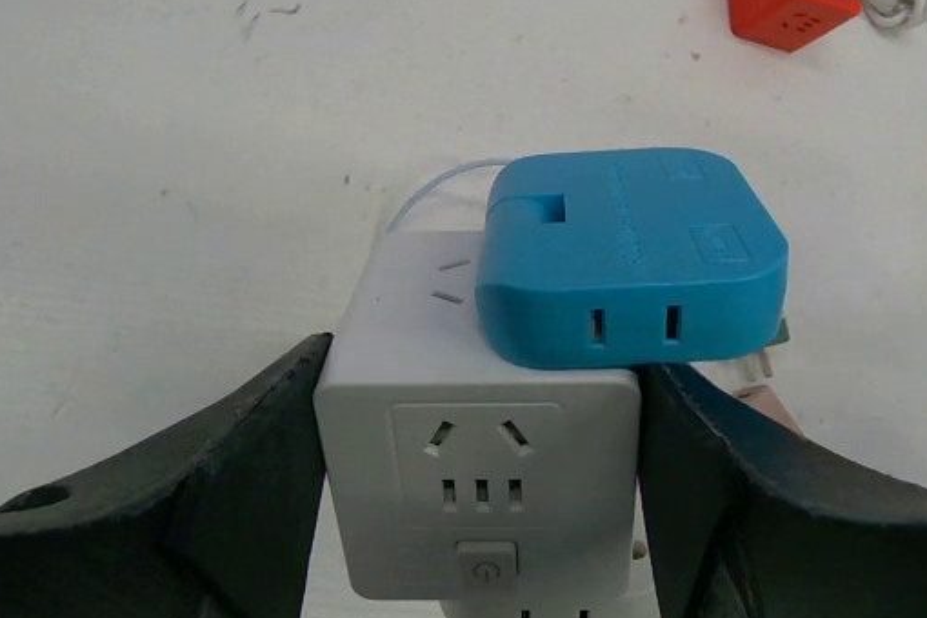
Toward which side of the image, left or right, must the blue plug move to be horizontally centred?
Options: left | right
left

Is the blue plug narrow enough to fit between the fingers when they open to 8.9 cm?
Options: Yes | No
Yes

Imagine sliding the blue plug at <633, 249> to where the white cube socket at <480, 468> is: how far left/right, up/down and forward/back does it go, by the camera's axes?
Options: 2.7 cm left, then 3.9 cm up, then 0.3 cm forward | 2.7 cm right, then 3.9 cm down, then 0.3 cm forward | 2.7 cm left, then 3.9 cm down, then 0.3 cm forward | 2.7 cm right, then 3.9 cm up, then 0.3 cm forward
2.7 cm left, then 3.9 cm down, then 0.3 cm forward

